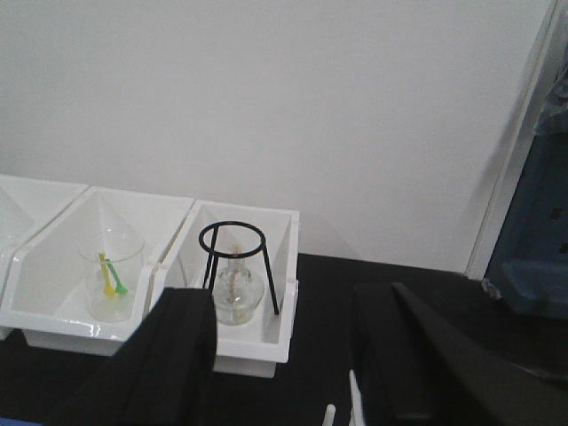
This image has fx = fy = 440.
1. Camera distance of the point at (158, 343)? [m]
Around 0.088 m
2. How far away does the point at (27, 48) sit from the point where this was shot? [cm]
Around 63.7 cm
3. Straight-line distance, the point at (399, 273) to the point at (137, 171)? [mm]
Around 458 mm
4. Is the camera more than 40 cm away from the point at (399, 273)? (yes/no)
Yes
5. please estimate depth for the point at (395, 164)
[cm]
Around 66.8 cm
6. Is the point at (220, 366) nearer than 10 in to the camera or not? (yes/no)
No
